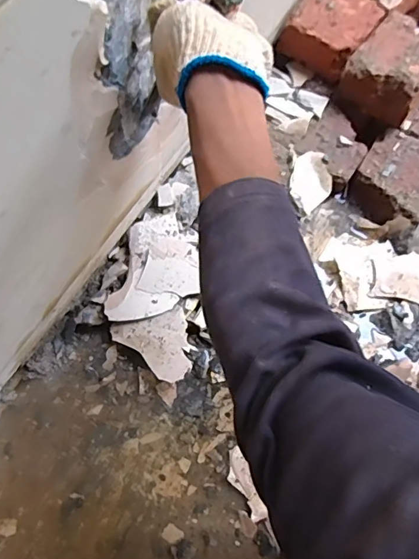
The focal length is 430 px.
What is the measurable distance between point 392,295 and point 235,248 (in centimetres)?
41.6

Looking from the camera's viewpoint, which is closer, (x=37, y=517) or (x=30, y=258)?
(x=30, y=258)

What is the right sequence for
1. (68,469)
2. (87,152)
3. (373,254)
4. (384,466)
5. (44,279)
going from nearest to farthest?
(384,466)
(87,152)
(44,279)
(68,469)
(373,254)

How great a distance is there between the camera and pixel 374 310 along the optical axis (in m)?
0.62

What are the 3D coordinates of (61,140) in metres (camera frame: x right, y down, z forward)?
(-0.119, -0.106, 0.357)

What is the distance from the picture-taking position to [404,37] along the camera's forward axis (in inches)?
27.04

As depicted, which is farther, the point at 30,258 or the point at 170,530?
the point at 170,530

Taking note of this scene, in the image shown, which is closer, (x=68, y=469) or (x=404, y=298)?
(x=68, y=469)

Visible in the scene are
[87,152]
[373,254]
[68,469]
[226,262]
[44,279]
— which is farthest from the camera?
[373,254]

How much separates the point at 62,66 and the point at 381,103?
1.632ft

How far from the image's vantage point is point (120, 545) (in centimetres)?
46.2

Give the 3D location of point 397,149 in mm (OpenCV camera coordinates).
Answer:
(248, -165, 692)

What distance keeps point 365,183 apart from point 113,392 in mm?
449

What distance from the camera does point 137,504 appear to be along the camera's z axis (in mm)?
487

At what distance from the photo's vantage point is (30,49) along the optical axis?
281mm

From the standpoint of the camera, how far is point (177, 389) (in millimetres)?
548

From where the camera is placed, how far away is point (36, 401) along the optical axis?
1.708 ft

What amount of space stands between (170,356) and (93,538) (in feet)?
0.79

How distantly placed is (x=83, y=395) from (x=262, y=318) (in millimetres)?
363

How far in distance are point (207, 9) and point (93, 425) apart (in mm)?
433

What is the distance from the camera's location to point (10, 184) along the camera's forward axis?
328mm

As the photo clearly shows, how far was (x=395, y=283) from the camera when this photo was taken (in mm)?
632

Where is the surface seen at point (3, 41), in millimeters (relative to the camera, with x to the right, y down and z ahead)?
(-119, -131, 261)
